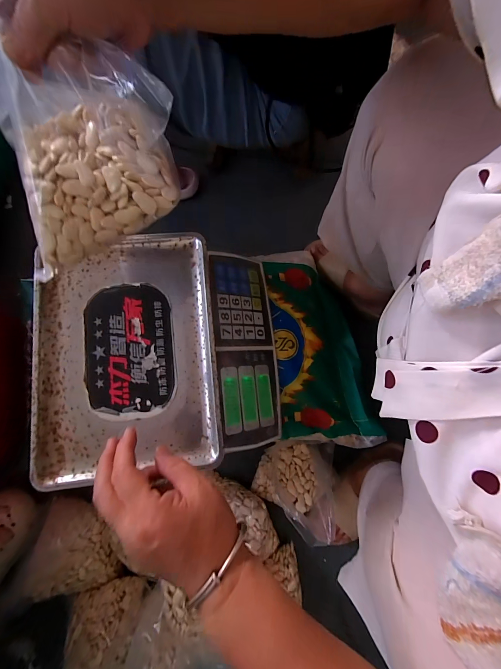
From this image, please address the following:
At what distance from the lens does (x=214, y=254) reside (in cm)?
46.1

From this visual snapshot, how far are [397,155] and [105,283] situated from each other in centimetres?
40.4

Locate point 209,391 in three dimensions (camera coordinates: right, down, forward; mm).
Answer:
(-57, 79, 384)

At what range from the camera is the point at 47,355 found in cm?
37.5

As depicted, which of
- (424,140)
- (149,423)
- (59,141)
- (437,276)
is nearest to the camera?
(437,276)

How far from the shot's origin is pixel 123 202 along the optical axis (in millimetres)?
264

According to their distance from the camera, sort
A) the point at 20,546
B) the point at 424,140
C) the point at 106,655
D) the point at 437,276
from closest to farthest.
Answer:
the point at 437,276, the point at 424,140, the point at 106,655, the point at 20,546

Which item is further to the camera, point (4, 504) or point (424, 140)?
point (4, 504)

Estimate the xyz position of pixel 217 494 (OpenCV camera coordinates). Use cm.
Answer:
(-2.6, 12.8, 22.1)

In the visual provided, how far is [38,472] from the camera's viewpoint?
345 mm

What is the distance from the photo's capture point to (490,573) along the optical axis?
0.532ft

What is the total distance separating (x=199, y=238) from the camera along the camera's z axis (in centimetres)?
41.5

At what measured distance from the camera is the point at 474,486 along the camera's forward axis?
0.19 metres

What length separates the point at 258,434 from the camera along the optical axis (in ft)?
1.45

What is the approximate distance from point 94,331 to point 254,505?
423 mm

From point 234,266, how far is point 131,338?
0.678 feet

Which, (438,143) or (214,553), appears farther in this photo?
(438,143)

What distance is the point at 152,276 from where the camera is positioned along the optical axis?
0.41m

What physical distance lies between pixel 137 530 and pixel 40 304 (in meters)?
0.34

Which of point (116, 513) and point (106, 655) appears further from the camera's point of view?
point (106, 655)

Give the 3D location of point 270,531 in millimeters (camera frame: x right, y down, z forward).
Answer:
(40, 389, 548)

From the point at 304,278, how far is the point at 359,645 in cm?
68.2

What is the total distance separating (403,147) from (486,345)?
23.6 cm
